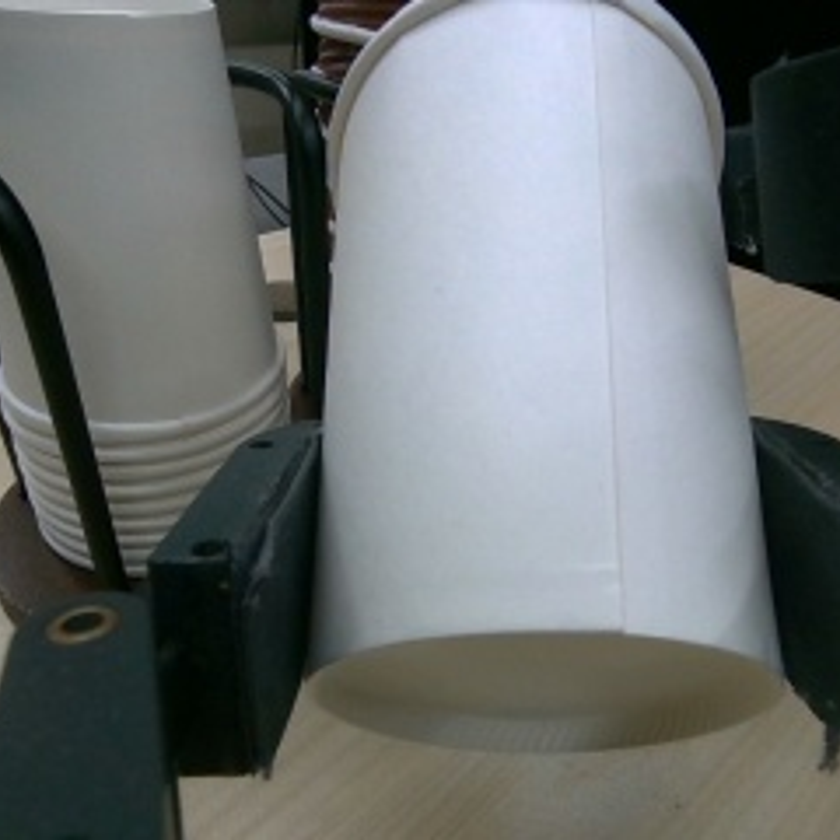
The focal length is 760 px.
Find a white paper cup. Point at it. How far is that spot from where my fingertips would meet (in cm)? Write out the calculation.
Where the fingertips would meet: at (536, 471), depth ≈ 11.4 cm
White paper cup: at (540, 600), depth ≈ 6.9 cm
Ahead = object depth - fingertip depth = 6.9 - 11.4 = -4.5 cm
Right of the fingertips ≈ -0.3 cm
Down from the fingertips ≈ 0.9 cm
Distance = sqrt(ahead^2 + right^2 + down^2) = sqrt((-4.5)^2 + (-0.3)^2 + 0.9^2) = 4.6 cm
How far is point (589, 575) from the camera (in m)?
0.07
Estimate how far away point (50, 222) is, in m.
0.16
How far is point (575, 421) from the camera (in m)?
0.08
